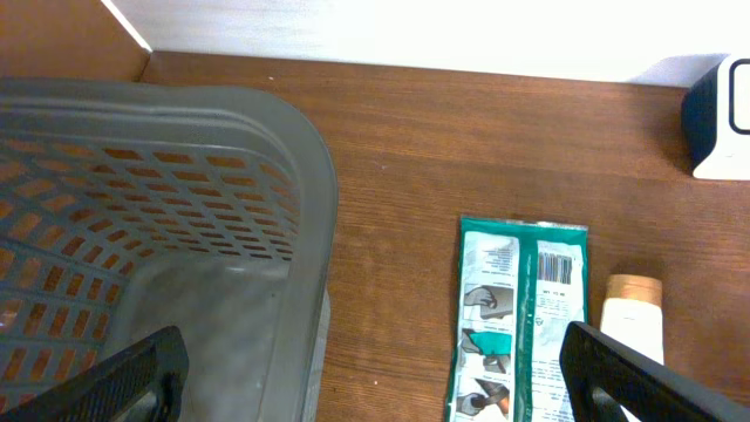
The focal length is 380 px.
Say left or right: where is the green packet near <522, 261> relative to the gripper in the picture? right
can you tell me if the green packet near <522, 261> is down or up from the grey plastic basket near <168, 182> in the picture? down
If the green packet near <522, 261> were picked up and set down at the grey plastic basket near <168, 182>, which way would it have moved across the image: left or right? left
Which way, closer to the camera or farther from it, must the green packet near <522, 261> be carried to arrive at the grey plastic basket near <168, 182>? closer
